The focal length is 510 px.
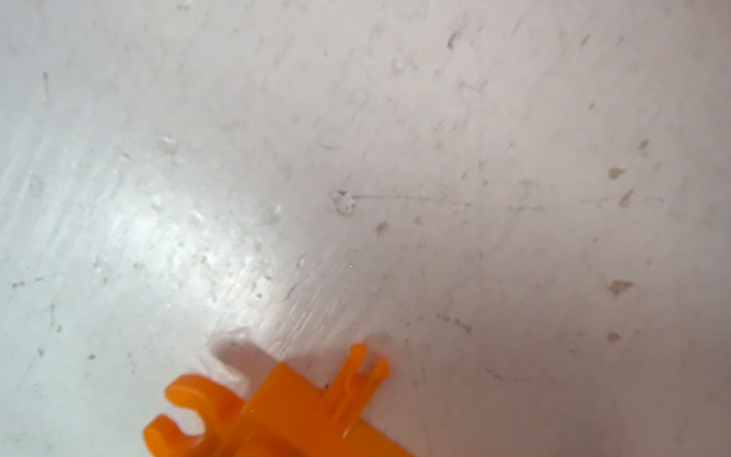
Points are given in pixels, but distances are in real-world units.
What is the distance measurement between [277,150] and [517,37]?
51mm

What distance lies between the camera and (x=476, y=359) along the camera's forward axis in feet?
0.344

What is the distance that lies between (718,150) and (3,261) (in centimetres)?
15.0

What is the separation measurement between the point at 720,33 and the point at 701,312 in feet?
0.160

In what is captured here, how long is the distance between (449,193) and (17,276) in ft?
0.319

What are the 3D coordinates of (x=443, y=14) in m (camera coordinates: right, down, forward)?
(0.015, -0.038, 0.095)

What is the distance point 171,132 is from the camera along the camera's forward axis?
0.354 ft

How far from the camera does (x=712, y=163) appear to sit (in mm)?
91

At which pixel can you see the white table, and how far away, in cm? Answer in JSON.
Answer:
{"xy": [245, 80], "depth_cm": 10.3}

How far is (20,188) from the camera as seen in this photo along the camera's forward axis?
0.380 ft

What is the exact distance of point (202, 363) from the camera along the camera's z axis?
0.116 m

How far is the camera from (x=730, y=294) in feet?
0.308

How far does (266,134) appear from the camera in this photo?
4.11 inches

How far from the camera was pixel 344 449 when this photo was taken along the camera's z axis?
0.328 ft

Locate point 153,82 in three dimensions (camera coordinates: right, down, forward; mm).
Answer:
(-43, -28, 107)
